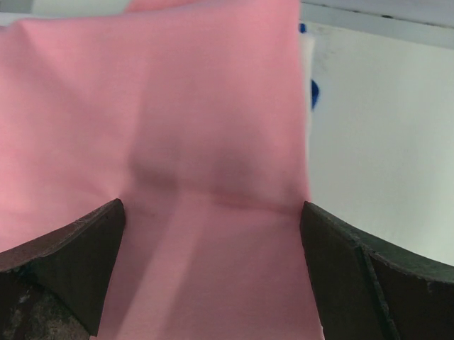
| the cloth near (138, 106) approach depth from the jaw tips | 1.6 in |
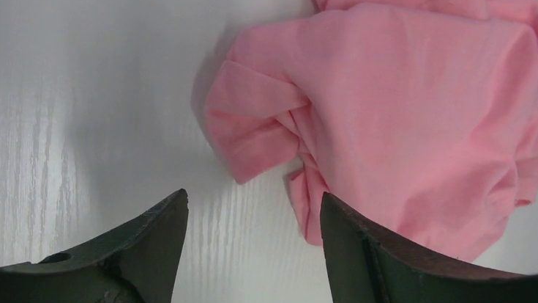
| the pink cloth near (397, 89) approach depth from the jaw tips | 2.8 in |
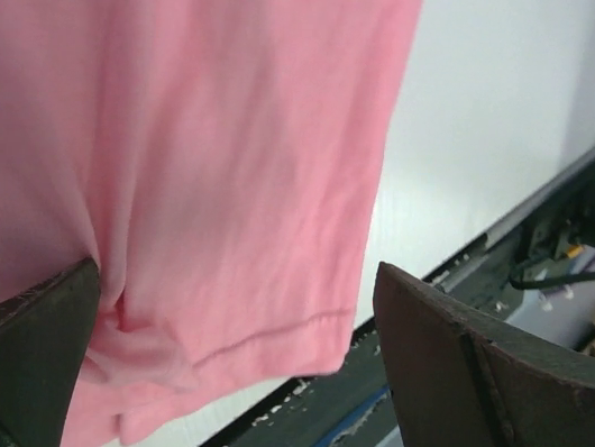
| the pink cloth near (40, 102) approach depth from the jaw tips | 0.8 in |
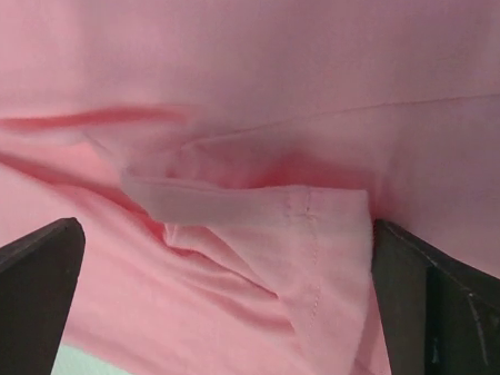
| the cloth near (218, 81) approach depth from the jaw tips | 1.7 in |
